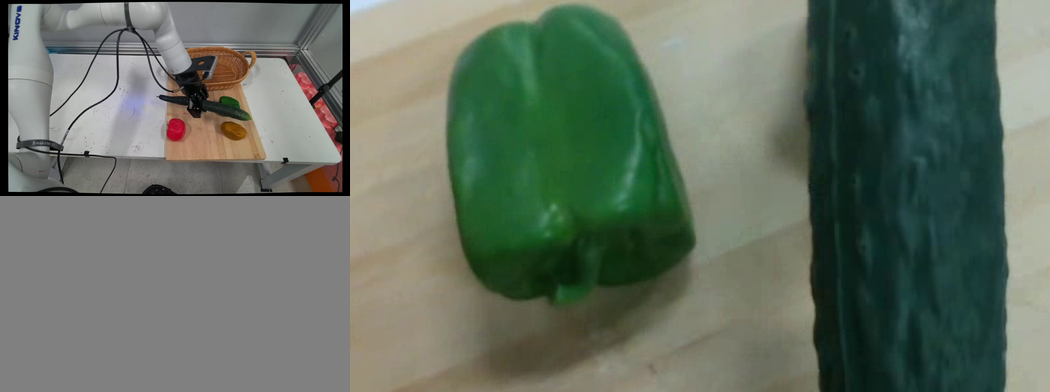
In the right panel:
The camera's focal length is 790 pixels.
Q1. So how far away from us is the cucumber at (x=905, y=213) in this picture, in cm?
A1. 12.3

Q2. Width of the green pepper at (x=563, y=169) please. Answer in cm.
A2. 6.3

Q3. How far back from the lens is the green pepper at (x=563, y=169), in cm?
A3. 22.1

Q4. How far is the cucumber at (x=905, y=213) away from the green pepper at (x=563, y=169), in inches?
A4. 4.9

